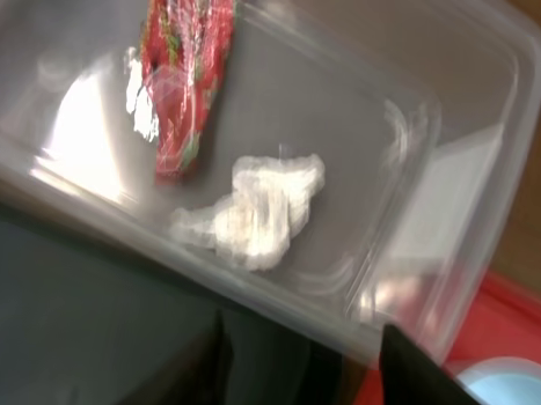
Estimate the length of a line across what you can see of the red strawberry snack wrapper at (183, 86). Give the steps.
Physical span ≈ 4.8 cm
Opposite edges: (143, 78), (216, 93)
Span in pixels = √((216 - 143)² + (93 - 78)²) = 75 px
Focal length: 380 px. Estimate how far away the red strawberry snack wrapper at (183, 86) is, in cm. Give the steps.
Distance = focal length · physical span / span in pixels = 380 · 4.8 / 75 = 24.3 cm
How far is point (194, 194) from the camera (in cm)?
24.7
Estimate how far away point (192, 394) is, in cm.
6.8
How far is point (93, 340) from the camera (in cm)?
22.0
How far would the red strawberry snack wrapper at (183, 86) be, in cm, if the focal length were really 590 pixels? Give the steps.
Distance = focal length · physical span / span in pixels = 590 · 4.8 / 75 = 37.8 cm
